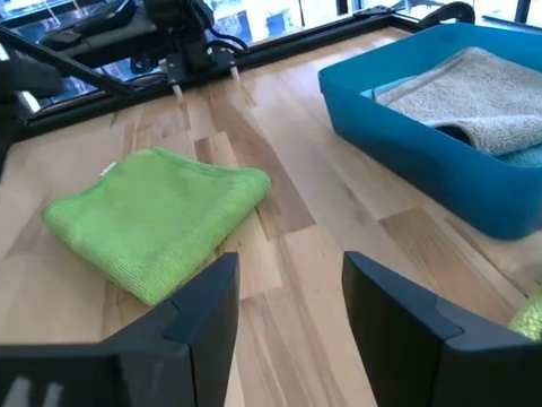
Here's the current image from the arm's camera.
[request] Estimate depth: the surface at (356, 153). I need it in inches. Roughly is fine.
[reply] Around 15 in.
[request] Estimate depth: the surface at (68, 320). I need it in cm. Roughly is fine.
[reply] Approximately 28 cm.
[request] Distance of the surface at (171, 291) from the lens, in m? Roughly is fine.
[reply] I'd estimate 0.28 m.
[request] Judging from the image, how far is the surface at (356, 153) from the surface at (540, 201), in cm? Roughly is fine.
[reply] That's roughly 18 cm.
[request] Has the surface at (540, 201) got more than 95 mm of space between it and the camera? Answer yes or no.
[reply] yes
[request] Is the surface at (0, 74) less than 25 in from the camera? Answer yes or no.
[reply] yes
